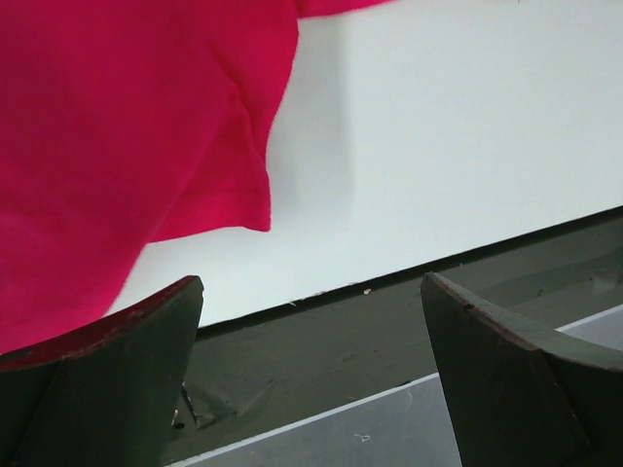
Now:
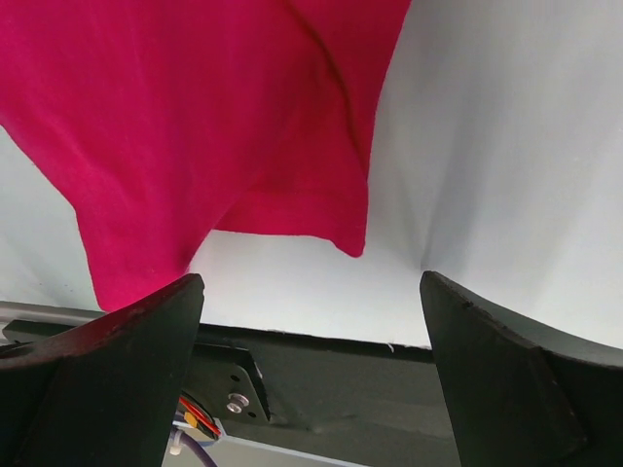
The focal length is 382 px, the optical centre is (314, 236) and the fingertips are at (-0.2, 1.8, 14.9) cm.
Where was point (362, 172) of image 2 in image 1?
[264, 166]
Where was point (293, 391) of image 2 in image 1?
[217, 382]
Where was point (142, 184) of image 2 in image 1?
[63, 217]
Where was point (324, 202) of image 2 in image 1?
[237, 196]
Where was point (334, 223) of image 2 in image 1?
[245, 210]
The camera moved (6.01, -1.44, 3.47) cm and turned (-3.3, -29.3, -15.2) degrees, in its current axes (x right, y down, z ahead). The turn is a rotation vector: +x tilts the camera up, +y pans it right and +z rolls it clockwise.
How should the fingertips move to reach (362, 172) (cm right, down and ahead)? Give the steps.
In image 1: (264, 166)
Lens distortion: small
Without the rotation = (264, 166) rotated by (3.3, 29.3, 15.2) degrees = (492, 152)
Parallax in x = 492 − 362 = 130 px
Pixels from centre = 492 − 314 = 178 px
Depth = (focal length × move right − pixels from centre × move ahead) / parallax = (382 × 6.01 − 178 × 3.47) / 130 = (2295.82 − 617.66) / 130 = 1678.16 / 130 = 12.9 cm
Right of the camera = (x − centre x) × depth / focal length = (362 − 314) × 12.9 / 382 = 1.6 cm
Down from the camera = (y − centre y) × depth / focal length = (172 − 236) × 12.9 / 382 = -2.2 cm
From the fingertips = (right, down, depth) − fingertips = (1.6, -2.2, 12.9) − (-0.2, 1.8, 14.9) = (1.8, -4.0, -2.0) cm
Between the fingers? no
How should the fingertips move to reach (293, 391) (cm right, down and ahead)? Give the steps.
In image 1: (217, 382)
Lens distortion: small
Without the rotation = (217, 382) rotated by (3.3, 29.3, 15.2) degrees = (383, 351)
Parallax in x = 383 − 293 = 90 px
Pixels from centre = 383 − 314 = 69 px
Depth = (focal length × move right − pixels from centre × move ahead) / parallax = (382 × 6.01 − 69 × 3.47) / 90 = (2295.82 − 239.43) / 90 = 2056.39 / 90 = 22.8 cm
Right of the camera = (x − centre x) × depth / focal length = (293 − 314) × 22.8 / 382 = -1.3 cm
Down from the camera = (y − centre y) × depth / focal length = (391 − 236) × 22.8 / 382 = 9.3 cm
From the fingertips = (right, down, depth) − fingertips = (-1.3, 9.3, 22.8) − (-0.2, 1.8, 14.9) = (-1.1, 7.5, 7.9) cm
Between the fingers? no
